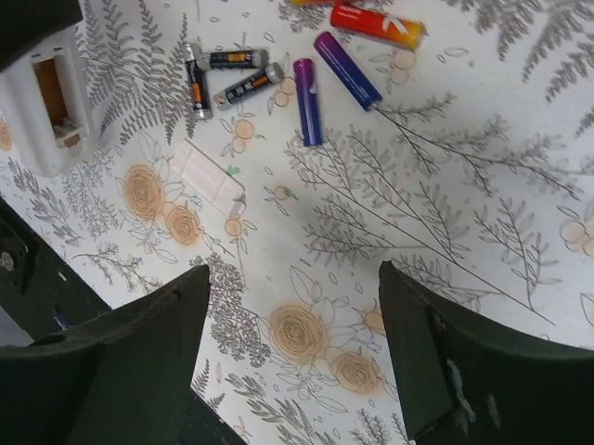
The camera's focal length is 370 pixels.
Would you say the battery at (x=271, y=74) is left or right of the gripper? Left
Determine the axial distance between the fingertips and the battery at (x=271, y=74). ~10.0 cm
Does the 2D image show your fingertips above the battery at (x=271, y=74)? No
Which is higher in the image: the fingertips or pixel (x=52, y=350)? The fingertips
